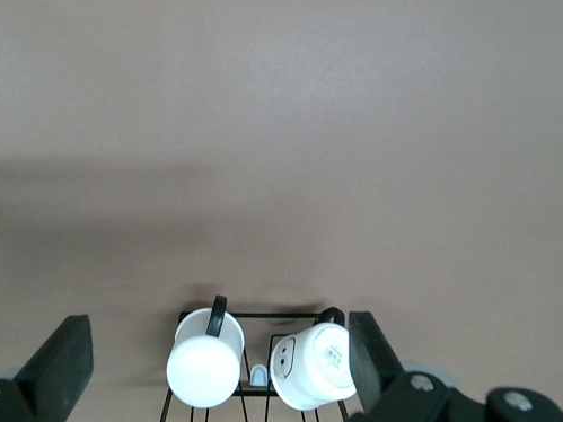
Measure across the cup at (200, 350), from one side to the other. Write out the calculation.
True size: about 8.2 cm
Edge pixels: (173, 346), (241, 356)
Apparent size = sqrt((241 - 173)^2 + (356 - 346)^2) = 69 px
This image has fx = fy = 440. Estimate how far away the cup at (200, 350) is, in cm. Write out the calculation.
Distance from the camera = focal length * true size / apparent size = 440 * 8.2 / 69 = 52.3 cm
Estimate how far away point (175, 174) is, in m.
0.631
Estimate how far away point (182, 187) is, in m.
0.633
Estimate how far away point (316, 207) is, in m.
0.638
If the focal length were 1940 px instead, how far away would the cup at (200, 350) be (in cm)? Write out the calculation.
Distance from the camera = focal length * true size / apparent size = 1940 * 8.2 / 69 = 230.6 cm
